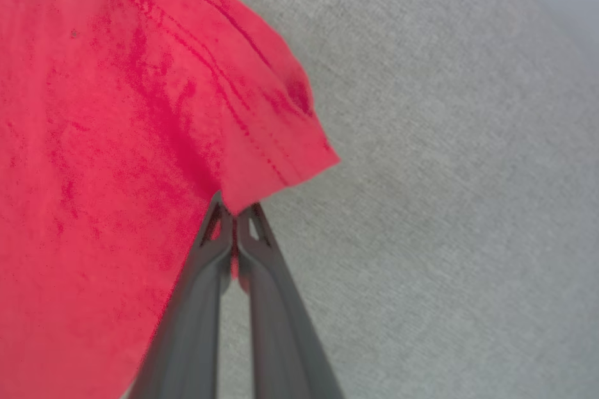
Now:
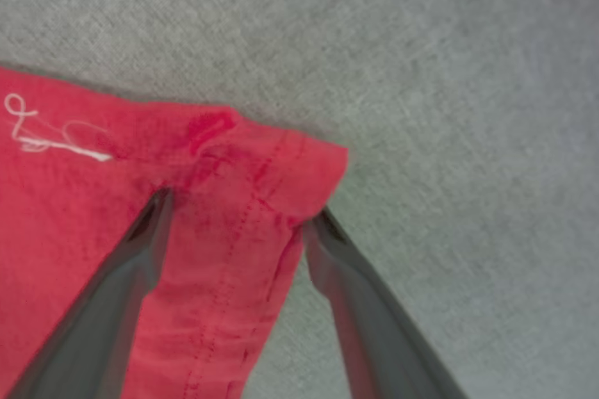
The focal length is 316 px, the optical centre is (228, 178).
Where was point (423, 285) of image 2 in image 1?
[250, 347]
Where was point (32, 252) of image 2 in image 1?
out of view
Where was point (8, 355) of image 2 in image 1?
out of view
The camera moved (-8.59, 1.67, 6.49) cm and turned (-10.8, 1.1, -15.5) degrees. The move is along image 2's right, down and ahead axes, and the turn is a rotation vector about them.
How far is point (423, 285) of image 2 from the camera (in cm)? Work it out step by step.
Match in image 1: (250, 347)
Lens distortion: small
Without the rotation = (250, 347) rotated by (10.8, -1.1, 15.5) degrees = (208, 276)
Shift in x = 208 - 423 = -215 px
Pixels from centre = 208 - 228 = -20 px
Depth = (focal length * move right - pixels from centre * move ahead) / shift = (316 * (-8.59) - (-20) * 6.49) / (-215) = (-2714.44 - (-129.8)) / (-215) = -2584.64 / (-215) = 12.0 cm
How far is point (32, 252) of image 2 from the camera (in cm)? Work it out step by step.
Match in image 1: out of view, so can't triangulate
Depth ~ 11.0 cm
